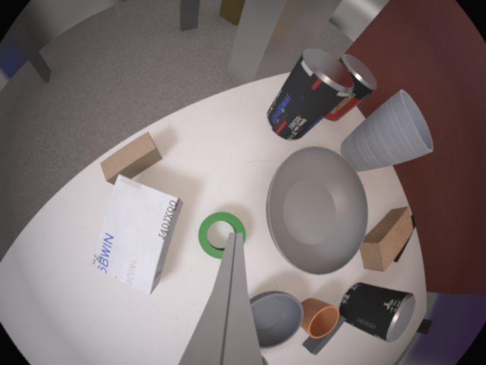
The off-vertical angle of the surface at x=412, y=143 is 1 degree.
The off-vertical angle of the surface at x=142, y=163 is 0 degrees.
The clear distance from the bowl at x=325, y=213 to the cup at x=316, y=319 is 1.7 inches.
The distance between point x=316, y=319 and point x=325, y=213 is 6.3 inches.
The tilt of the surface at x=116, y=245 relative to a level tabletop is 0 degrees.
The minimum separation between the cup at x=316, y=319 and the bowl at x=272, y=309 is 0.2 inches.
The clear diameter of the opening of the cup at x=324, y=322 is 1.8 inches.
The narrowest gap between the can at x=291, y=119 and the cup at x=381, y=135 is 2.5 inches.
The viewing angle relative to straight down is 18 degrees.
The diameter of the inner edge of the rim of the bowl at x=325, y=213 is 6.1 inches.
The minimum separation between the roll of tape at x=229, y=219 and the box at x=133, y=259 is 1.1 inches.
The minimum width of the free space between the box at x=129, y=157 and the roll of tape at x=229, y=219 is 3.5 inches.
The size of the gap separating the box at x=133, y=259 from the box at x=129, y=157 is 0.2 inches.
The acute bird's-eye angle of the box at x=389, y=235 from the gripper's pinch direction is 22 degrees.
